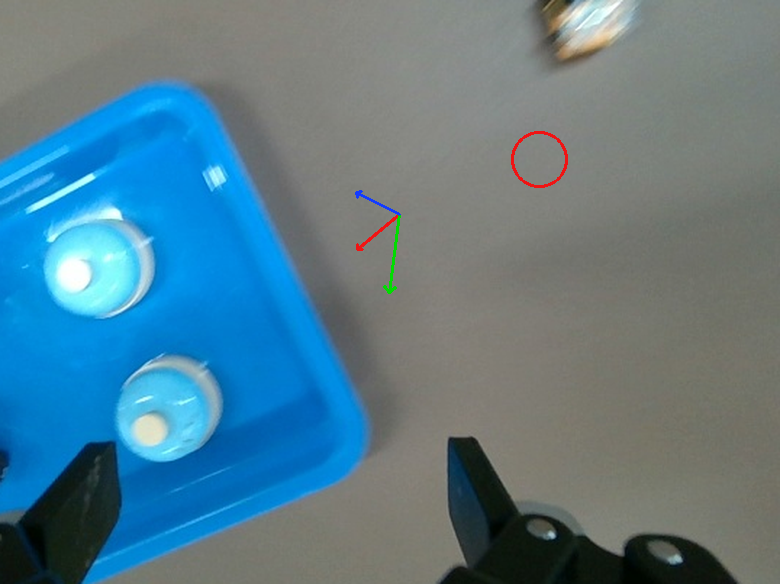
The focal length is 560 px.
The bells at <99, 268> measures six centimetres across.
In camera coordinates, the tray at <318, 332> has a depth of thirty-three centimetres.
